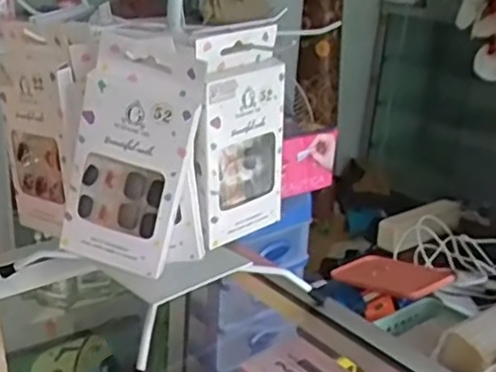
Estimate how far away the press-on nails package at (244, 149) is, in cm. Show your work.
Edge pixels: (237, 27), (240, 238)
Physical span ≈ 14.0 cm
Apparent span = √((240 - 237)² + (238 - 27)²) = 211 px
Focal length ≈ 680 px
Distance from the camera = focal length · physical span / apparent span = 680 · 14.0 / 211 = 45.1 cm
